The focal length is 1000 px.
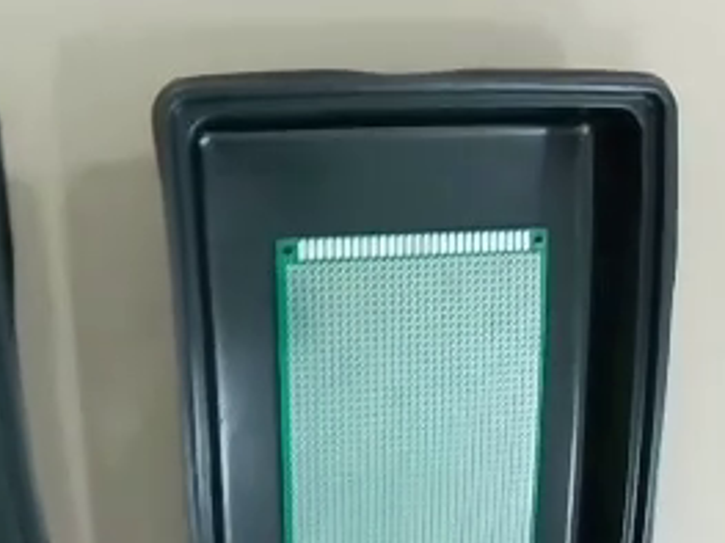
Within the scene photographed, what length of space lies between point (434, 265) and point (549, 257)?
0.118 feet

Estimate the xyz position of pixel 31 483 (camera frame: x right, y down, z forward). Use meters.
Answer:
(-0.084, 0.054, 0.240)

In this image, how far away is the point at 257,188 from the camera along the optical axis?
267 millimetres

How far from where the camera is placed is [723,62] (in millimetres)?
295

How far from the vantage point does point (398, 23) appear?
268 millimetres

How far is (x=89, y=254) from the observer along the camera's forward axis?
0.850ft

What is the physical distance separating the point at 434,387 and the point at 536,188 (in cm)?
6.5

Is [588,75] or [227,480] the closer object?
[588,75]

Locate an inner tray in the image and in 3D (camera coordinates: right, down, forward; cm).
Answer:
(412, 425), at (1.5, 4.5, 29.0)

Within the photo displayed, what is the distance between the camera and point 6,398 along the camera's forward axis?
0.759 feet

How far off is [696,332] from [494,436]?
75 mm

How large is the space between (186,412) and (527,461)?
0.365ft

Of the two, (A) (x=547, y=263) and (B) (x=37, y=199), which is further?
(A) (x=547, y=263)

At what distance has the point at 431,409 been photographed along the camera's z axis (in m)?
0.290

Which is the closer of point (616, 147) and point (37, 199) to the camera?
point (37, 199)

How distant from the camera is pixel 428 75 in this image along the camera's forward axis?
0.811 feet

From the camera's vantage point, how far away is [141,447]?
272 millimetres

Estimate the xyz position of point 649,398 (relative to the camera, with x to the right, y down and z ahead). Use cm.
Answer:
(8.2, 3.5, 27.5)
